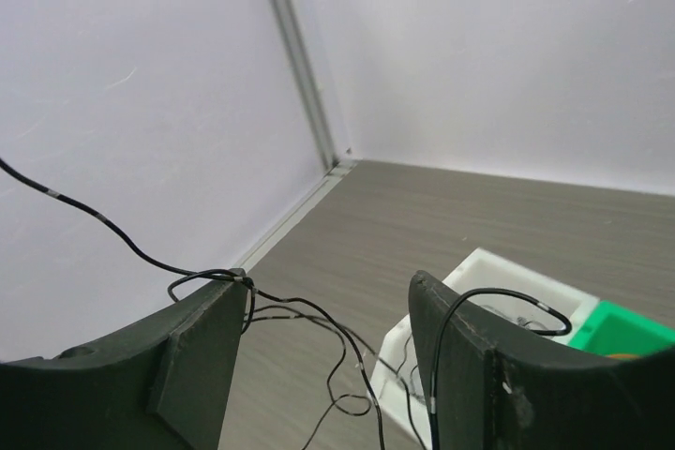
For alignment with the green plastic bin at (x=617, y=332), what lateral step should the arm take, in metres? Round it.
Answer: right: 0.23
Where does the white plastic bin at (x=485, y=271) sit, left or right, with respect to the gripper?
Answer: right
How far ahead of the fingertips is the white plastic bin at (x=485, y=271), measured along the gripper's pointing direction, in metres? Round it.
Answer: 0.15
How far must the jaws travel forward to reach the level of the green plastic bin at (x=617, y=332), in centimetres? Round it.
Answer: 6
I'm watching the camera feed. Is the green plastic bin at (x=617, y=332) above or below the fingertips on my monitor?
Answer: below
